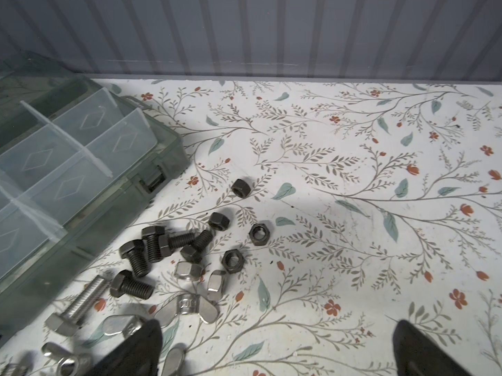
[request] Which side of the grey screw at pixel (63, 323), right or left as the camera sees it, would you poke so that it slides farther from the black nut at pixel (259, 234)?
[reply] right
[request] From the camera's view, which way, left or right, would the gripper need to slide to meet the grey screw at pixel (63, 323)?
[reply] left
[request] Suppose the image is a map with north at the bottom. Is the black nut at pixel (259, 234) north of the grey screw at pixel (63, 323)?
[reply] no
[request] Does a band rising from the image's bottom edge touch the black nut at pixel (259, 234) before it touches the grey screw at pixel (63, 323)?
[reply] no
